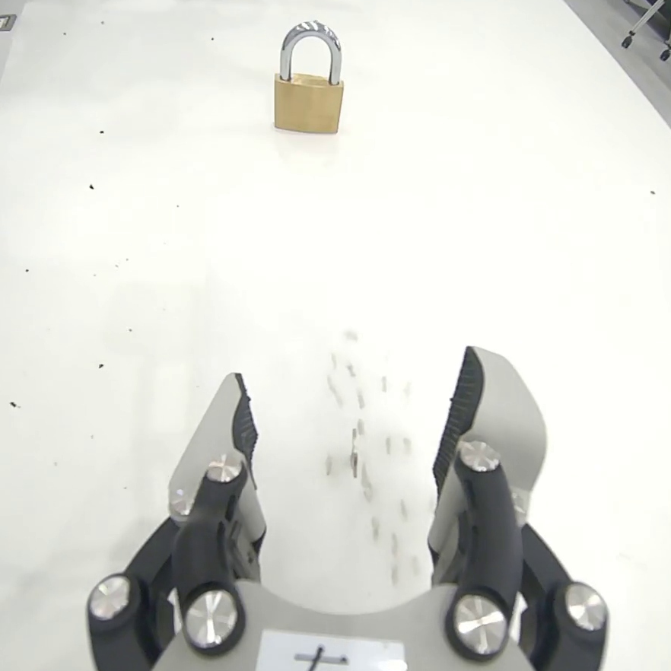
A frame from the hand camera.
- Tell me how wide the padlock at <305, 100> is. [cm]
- 4.1 centimeters.
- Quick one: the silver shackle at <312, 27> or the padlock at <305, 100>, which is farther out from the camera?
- The padlock.
